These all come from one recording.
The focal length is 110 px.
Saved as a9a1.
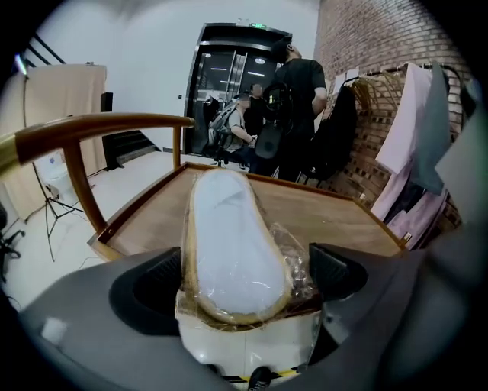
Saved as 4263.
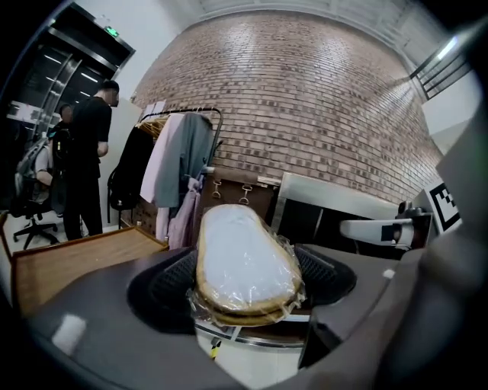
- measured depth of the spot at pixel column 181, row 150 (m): 0.517
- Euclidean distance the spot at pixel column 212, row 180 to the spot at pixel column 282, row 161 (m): 0.621
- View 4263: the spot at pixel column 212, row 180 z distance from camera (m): 0.407
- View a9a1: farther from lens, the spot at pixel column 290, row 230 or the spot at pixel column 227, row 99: spot at pixel column 227, row 99
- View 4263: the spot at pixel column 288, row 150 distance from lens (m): 0.826
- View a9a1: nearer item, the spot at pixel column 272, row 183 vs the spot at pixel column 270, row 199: spot at pixel column 270, row 199
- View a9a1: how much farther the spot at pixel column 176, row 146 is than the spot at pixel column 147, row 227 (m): 0.132
